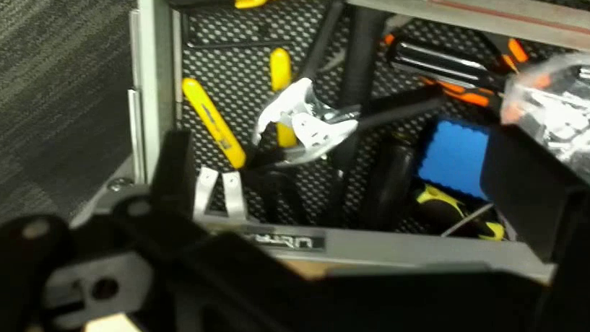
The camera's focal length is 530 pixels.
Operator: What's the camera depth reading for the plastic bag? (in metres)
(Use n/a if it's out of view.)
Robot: 0.403
